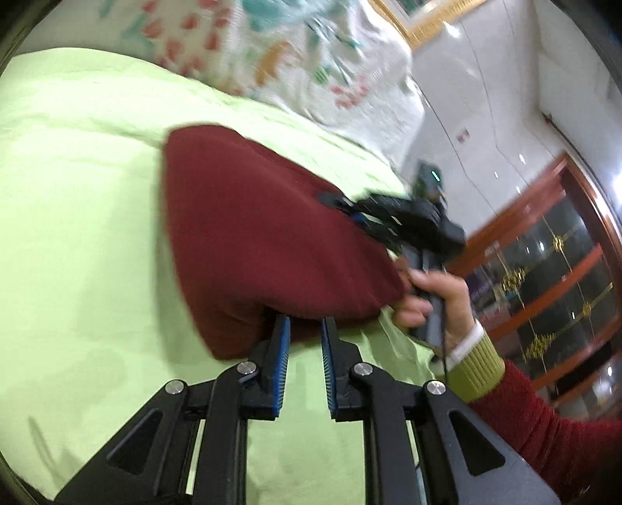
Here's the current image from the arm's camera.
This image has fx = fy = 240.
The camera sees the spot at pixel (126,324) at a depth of 0.127 metres.
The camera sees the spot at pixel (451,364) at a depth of 0.191 metres.
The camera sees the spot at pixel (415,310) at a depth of 0.207 metres.
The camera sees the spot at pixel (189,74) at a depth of 0.329 metres.
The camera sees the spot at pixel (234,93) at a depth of 0.414 metres.
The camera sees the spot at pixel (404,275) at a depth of 0.228 metres.
